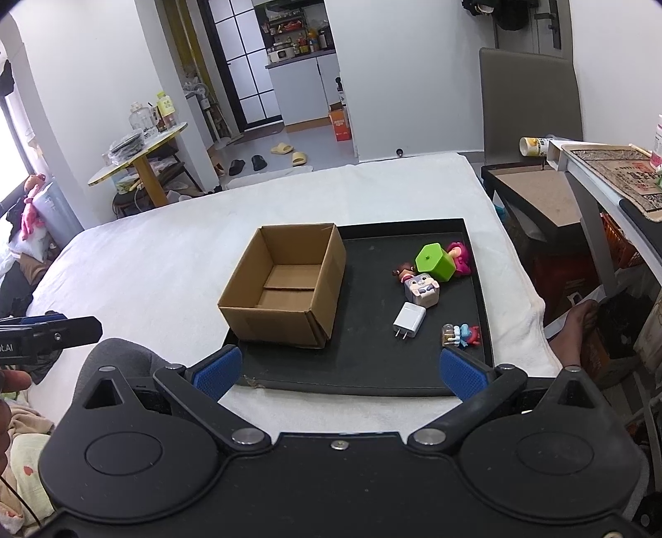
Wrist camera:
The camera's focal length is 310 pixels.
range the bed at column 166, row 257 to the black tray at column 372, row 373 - 68.6 centimetres
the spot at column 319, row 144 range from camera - 241.0 centimetres
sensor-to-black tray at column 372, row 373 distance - 42.8 centimetres
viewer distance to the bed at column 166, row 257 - 79.1 centimetres
